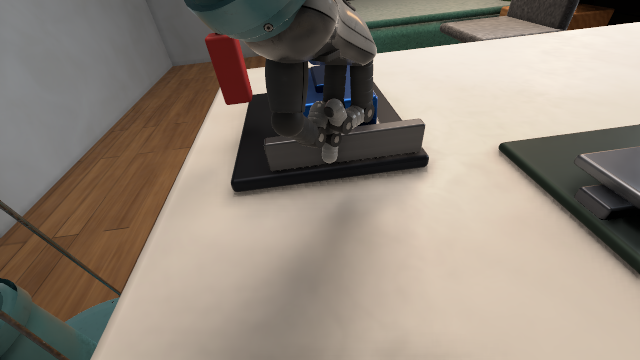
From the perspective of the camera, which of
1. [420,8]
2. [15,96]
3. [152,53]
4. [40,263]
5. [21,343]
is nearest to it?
[21,343]

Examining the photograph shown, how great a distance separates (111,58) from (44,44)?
25.03 inches

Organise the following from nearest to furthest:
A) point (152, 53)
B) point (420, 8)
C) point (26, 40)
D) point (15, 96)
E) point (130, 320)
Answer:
point (130, 320) → point (15, 96) → point (26, 40) → point (420, 8) → point (152, 53)

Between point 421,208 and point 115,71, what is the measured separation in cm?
295.0

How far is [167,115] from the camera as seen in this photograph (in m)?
2.298

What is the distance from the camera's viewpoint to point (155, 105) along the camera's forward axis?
2.491 m

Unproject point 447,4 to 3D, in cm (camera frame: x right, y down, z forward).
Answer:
(112.8, -155.3, 241.7)

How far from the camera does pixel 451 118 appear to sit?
1.305ft

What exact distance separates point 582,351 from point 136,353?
0.288 m

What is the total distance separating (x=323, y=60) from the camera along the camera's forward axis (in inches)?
5.88

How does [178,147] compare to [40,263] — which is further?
[178,147]

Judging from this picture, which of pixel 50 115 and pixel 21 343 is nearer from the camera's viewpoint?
pixel 21 343

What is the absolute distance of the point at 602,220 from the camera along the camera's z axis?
0.225 meters

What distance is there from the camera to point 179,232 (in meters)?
0.270

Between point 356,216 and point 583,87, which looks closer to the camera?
point 356,216

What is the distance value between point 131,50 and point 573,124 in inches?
130.98

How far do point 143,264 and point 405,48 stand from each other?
97.66 inches

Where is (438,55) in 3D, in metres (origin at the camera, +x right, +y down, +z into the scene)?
(0.269, -0.283, 0.621)

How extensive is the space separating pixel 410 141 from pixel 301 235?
0.509ft

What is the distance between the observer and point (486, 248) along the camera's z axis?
0.748ft

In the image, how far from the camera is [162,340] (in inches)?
7.59

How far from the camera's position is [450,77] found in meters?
0.516

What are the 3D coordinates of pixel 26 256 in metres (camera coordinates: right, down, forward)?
(-1.325, 0.345, 1.233)
